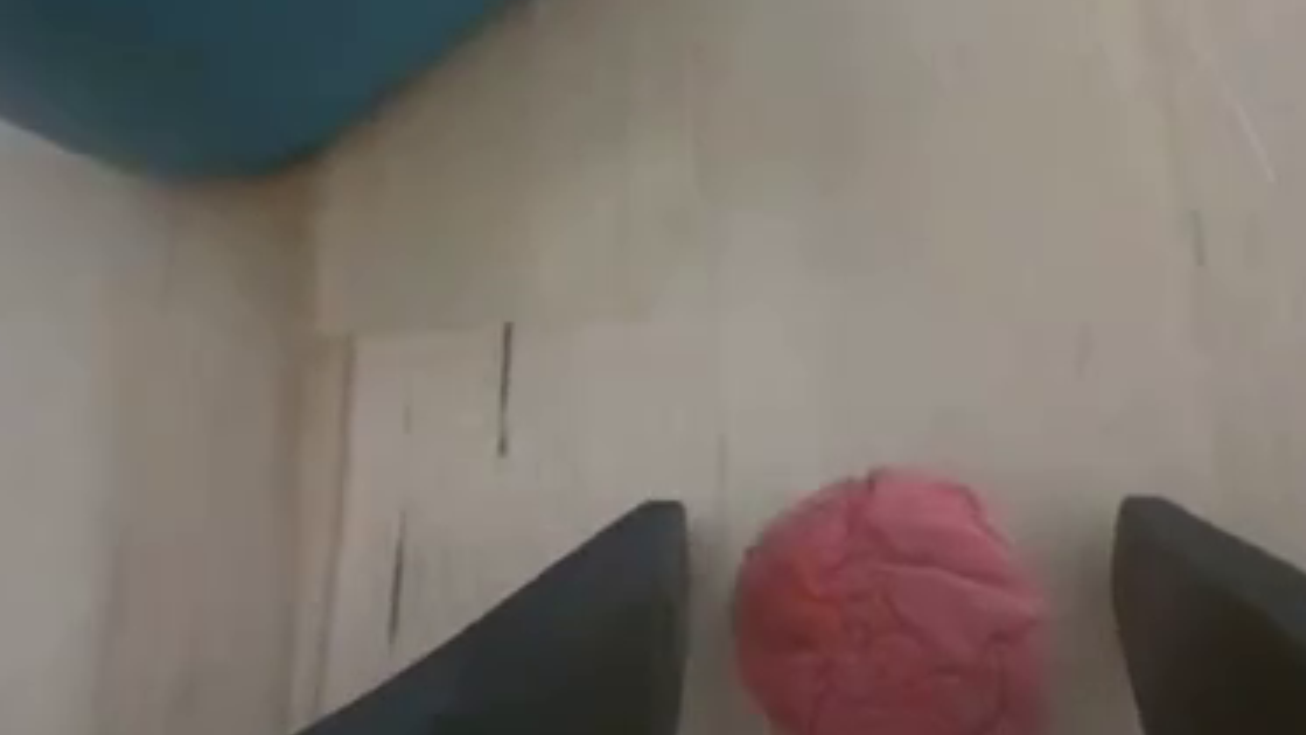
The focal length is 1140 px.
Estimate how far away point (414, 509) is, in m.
0.111
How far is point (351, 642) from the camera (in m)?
0.108
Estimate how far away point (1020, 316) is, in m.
0.116
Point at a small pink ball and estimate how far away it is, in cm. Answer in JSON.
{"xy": [891, 652], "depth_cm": 9.2}
